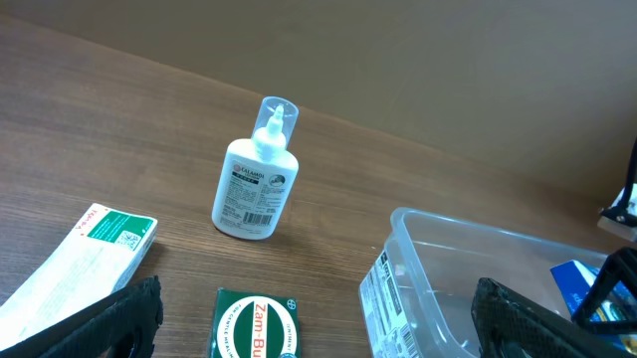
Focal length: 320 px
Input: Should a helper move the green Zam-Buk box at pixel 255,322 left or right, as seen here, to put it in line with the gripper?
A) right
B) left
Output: A
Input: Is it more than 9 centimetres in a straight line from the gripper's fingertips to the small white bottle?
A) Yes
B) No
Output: A
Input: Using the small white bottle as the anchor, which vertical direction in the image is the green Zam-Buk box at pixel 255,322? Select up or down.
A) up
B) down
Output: B
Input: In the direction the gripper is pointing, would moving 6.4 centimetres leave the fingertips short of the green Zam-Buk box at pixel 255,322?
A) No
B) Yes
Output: B
